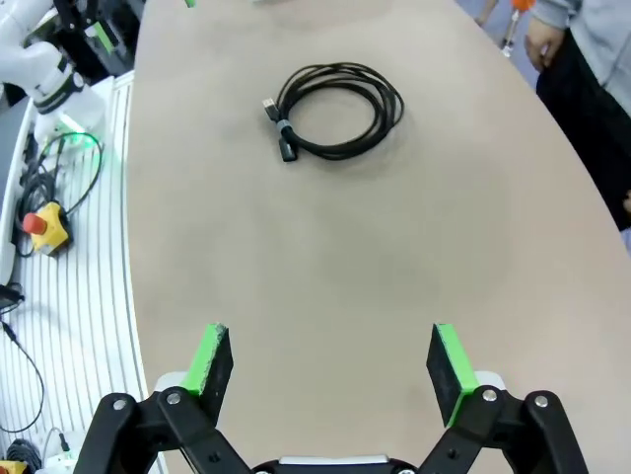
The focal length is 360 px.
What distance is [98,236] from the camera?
0.594m

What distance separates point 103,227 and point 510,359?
2.272 ft

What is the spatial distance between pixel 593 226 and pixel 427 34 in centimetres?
37.7

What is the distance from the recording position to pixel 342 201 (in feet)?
1.277

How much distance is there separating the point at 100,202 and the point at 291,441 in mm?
590

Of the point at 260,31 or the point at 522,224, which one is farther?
the point at 260,31

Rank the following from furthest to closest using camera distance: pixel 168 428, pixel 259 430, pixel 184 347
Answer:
pixel 184 347
pixel 259 430
pixel 168 428

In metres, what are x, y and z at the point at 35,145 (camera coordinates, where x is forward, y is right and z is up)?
(0.703, -0.755, 0.274)

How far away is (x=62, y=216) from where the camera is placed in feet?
1.927

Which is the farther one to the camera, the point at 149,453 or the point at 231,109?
the point at 231,109

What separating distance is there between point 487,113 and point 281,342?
38.3cm

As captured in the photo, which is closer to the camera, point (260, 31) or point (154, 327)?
point (154, 327)

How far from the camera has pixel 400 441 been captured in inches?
11.71

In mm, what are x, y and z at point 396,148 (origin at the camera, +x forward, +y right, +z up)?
(405, 94, 118)

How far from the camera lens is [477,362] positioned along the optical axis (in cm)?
31.4

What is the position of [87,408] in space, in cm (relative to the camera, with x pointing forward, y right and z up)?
(48.1, -40.4, -28.0)

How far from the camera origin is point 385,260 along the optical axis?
0.361 m

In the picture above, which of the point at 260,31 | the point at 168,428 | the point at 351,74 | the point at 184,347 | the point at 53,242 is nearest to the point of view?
the point at 168,428

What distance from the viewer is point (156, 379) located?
344 millimetres

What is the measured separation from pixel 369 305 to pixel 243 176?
213 millimetres

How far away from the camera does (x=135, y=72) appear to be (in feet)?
1.741

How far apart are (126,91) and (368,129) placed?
67.3 centimetres

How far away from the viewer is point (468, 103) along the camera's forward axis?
418mm
